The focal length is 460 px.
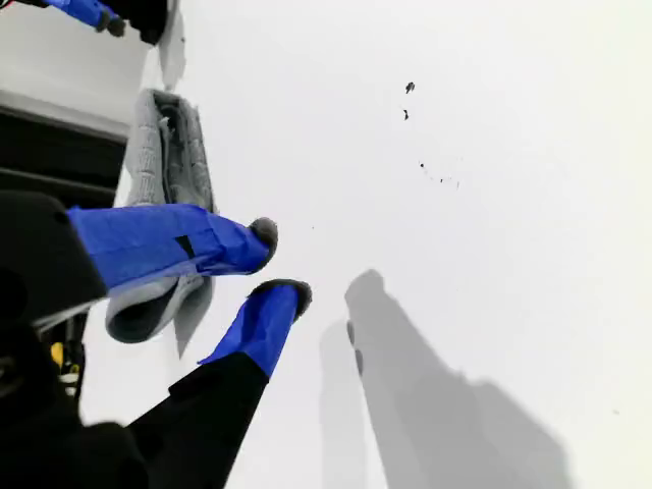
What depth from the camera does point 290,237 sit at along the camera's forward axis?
202mm

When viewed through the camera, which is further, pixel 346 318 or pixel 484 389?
pixel 346 318

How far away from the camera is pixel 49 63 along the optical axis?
1.220 meters

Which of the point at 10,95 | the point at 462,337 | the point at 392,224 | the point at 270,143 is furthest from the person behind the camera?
the point at 10,95

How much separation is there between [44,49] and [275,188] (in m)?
1.274

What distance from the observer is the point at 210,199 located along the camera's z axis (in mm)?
312

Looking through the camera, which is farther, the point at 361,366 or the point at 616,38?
the point at 361,366

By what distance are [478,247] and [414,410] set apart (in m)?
0.048

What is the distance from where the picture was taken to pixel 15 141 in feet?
5.861

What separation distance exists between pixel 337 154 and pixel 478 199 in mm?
74

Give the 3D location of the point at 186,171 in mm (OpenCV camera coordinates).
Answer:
(-104, -52, 336)

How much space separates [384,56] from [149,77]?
1.797 feet

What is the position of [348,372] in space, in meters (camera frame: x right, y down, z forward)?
(0.006, 0.043, 0.153)

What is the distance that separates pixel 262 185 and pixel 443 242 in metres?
0.134

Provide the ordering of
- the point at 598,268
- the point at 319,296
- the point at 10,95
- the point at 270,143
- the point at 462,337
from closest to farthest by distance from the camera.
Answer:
the point at 598,268, the point at 462,337, the point at 319,296, the point at 270,143, the point at 10,95

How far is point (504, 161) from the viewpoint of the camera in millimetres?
113

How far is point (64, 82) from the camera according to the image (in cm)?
128.9

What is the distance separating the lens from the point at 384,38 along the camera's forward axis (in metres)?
0.163

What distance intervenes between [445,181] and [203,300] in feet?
0.678

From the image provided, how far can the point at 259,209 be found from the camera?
238mm

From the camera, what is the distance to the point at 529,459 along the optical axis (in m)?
0.098

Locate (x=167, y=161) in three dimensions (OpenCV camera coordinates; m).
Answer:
(-0.121, -0.061, 0.345)

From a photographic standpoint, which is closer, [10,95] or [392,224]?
[392,224]
